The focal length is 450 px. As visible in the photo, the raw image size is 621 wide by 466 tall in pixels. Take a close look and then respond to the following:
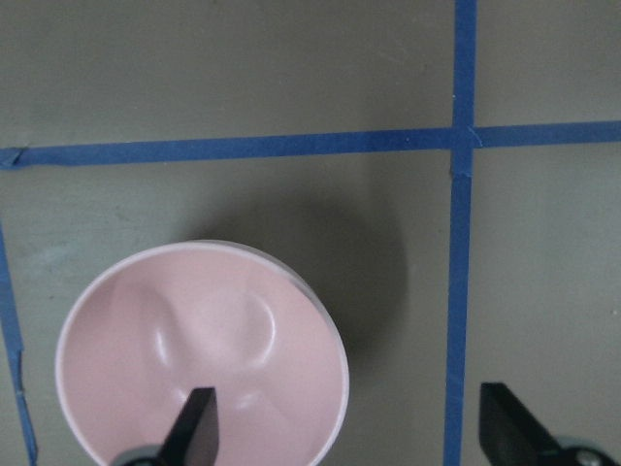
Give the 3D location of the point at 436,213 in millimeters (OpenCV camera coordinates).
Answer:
(62, -11, 224)

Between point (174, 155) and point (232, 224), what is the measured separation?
0.142 feet

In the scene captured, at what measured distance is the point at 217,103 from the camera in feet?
0.70

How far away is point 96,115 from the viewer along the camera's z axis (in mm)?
214

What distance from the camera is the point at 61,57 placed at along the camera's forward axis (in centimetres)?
20.8

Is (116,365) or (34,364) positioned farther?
(34,364)

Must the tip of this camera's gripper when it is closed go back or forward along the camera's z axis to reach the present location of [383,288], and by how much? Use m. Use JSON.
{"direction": "forward", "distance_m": 0.073}

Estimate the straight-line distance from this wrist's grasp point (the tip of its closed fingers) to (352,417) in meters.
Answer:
0.10

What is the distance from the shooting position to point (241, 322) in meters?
0.23

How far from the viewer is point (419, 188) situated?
0.22 m

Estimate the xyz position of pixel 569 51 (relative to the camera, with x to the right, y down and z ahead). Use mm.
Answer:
(119, -84, 207)

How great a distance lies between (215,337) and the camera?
0.24m

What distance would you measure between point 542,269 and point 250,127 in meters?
0.16

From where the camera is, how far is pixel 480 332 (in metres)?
0.24

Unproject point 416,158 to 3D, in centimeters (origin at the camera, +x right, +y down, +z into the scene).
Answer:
(5.1, -3.7, 21.8)

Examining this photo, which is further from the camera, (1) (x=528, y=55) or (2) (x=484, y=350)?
(2) (x=484, y=350)

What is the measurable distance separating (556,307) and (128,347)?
0.717 ft

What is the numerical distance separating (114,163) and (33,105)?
45 millimetres

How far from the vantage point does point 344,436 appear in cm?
25.4

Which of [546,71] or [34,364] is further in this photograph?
[34,364]

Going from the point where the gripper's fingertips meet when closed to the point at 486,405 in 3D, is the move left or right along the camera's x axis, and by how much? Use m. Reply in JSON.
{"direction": "right", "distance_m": 0.043}

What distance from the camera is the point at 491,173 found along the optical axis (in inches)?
8.65

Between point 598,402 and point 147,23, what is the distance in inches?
11.94

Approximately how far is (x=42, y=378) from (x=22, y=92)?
5.93 inches

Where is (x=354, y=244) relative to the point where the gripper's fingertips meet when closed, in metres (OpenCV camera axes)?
(0.009, -0.053, 0.068)
